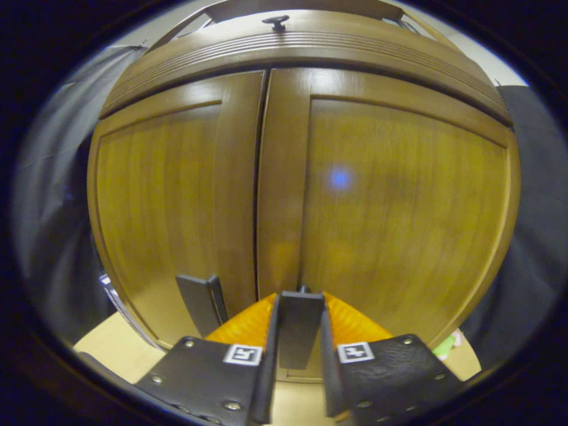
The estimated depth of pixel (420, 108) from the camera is 10cm.
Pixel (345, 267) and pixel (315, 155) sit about 10cm from each other.
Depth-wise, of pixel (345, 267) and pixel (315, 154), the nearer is pixel (315, 154).
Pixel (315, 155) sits 12cm from the camera.
